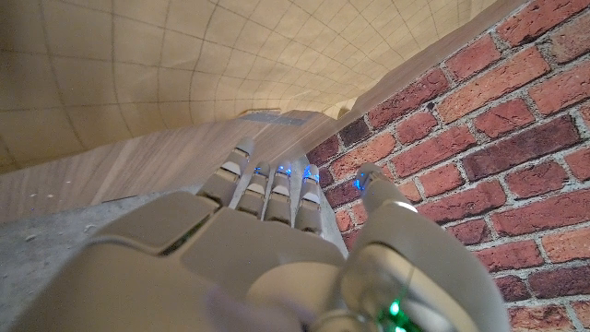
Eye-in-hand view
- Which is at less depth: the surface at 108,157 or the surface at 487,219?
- The surface at 108,157.
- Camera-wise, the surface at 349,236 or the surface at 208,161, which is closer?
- The surface at 208,161.
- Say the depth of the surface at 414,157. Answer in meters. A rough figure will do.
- About 0.54 m.
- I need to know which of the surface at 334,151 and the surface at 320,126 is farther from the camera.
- The surface at 334,151.
